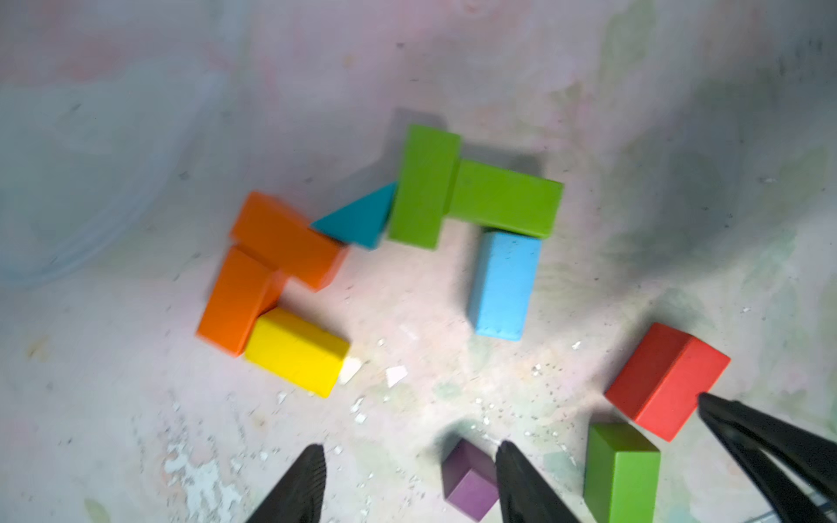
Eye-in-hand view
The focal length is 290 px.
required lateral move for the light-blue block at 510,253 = right
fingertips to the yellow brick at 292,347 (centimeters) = 11.2
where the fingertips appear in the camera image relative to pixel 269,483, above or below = above
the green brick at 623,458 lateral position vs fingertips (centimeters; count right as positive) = 13.5
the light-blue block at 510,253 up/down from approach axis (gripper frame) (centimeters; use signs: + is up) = 2.2
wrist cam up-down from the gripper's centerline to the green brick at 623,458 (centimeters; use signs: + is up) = -9.3
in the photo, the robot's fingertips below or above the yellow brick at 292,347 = below
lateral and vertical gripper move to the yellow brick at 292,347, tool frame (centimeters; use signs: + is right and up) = [-7.3, -3.0]
